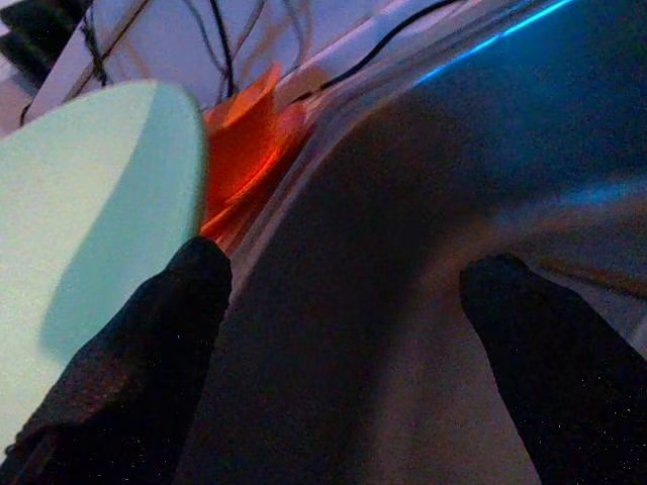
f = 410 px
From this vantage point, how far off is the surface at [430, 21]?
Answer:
34.1 cm
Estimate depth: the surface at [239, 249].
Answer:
27.9 cm
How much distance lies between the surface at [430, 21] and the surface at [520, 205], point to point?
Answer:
17.1 cm
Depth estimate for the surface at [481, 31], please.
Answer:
27.2 cm
